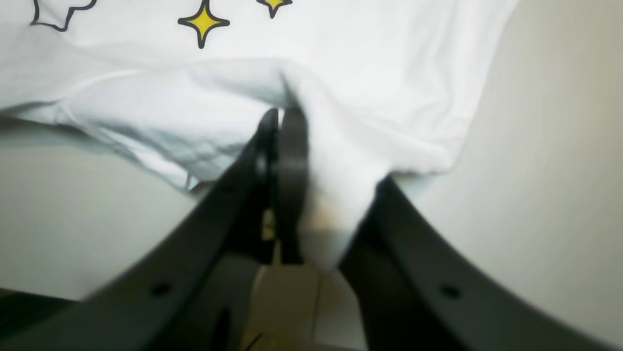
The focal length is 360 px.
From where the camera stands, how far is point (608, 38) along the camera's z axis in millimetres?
230

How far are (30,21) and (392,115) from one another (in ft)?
0.829

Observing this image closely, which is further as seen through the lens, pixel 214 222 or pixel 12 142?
pixel 12 142

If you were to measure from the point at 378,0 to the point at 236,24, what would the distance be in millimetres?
93

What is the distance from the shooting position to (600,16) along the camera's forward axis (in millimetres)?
230

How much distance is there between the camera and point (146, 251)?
24.2 centimetres

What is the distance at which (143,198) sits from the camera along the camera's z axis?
0.244m

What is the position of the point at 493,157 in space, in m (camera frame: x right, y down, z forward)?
(0.117, -0.012, 0.234)

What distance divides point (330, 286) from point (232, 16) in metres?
0.185

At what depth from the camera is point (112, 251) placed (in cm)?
24.5

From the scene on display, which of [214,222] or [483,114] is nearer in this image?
[214,222]

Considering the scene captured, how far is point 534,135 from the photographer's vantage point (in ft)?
0.765

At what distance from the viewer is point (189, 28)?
0.758 ft

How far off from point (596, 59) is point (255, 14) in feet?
0.726

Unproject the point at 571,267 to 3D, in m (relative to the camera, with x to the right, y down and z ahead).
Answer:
(0.165, 0.058, 0.233)

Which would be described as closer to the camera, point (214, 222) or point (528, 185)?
point (214, 222)

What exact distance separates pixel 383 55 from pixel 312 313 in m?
0.170

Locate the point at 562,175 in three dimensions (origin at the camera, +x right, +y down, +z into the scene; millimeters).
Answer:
(160, 0, 232)

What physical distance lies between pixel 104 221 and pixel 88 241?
0.017m

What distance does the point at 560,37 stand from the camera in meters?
0.231

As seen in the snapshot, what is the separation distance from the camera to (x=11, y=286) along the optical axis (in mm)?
247
